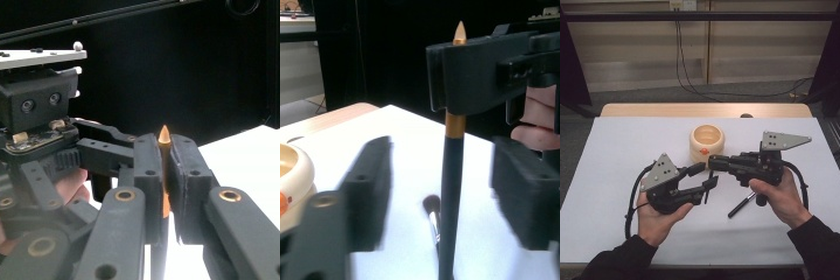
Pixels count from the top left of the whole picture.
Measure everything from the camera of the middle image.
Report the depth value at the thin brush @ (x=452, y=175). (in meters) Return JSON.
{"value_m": 0.092}
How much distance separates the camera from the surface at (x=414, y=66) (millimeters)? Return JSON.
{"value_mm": 1260}
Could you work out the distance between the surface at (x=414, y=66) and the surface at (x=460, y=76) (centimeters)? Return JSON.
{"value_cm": 122.6}
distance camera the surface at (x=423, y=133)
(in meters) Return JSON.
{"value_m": 0.541}
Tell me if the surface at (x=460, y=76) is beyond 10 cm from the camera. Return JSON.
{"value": false}
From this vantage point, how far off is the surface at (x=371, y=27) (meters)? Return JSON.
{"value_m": 1.377}
